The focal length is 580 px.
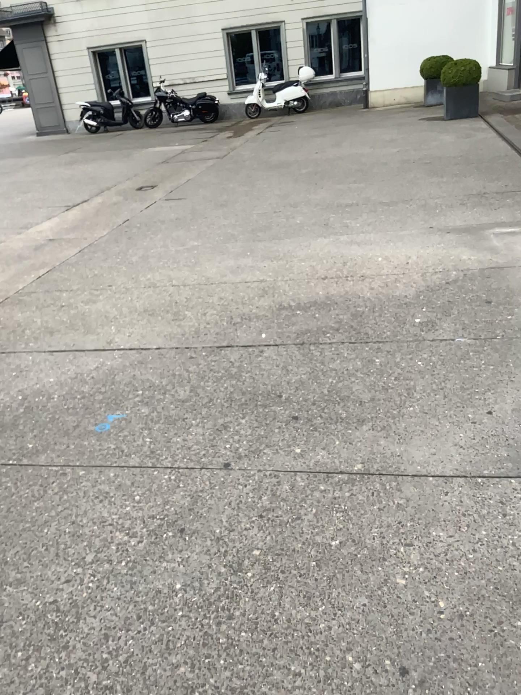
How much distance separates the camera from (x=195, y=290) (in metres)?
4.47

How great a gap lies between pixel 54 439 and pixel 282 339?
139 cm

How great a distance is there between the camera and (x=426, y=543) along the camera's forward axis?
1926 mm

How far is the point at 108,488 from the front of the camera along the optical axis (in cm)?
241

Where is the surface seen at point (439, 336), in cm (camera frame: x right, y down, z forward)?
(100, -2, 323)

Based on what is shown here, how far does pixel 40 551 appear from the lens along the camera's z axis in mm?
2139

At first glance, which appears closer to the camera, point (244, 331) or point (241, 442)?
point (241, 442)

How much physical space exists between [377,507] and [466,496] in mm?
320

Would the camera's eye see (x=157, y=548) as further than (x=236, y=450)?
No

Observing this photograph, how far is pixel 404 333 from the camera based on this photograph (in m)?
3.33

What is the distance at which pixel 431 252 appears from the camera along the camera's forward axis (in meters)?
4.63

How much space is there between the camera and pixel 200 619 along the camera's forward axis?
1774 mm

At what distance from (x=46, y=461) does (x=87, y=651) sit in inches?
43.5

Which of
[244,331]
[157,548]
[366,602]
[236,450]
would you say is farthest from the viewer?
[244,331]

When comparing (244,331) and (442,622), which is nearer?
(442,622)

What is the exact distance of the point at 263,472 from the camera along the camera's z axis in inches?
93.4

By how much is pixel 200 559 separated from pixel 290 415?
90cm

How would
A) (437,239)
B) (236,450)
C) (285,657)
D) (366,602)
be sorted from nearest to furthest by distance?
(285,657) → (366,602) → (236,450) → (437,239)

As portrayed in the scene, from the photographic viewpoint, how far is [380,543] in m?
1.95

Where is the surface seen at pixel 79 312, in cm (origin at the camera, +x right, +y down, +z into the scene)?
(-135, -21, 437)

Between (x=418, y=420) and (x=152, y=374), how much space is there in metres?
1.50

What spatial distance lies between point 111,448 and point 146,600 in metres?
0.93

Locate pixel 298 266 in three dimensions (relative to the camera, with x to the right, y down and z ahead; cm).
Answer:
(32, -60, 471)
